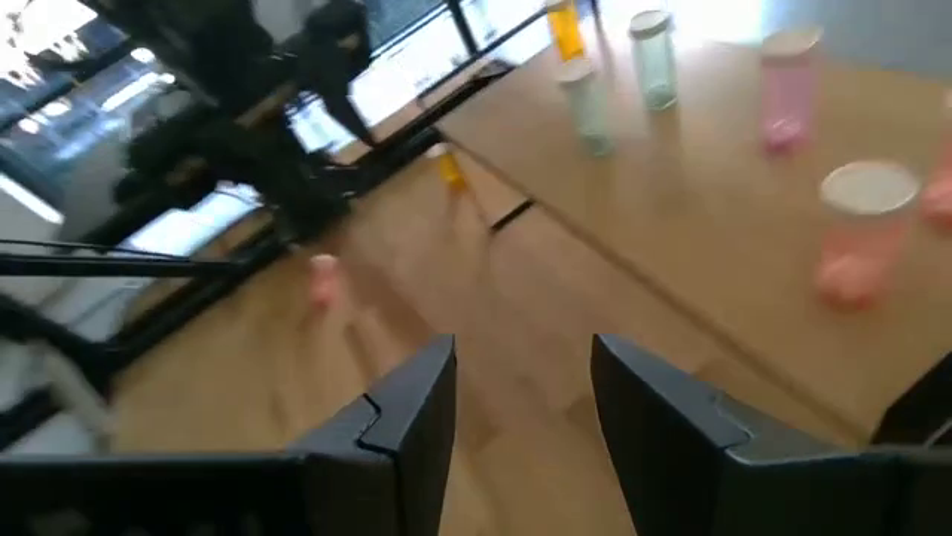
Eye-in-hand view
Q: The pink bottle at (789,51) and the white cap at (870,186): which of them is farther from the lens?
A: the pink bottle
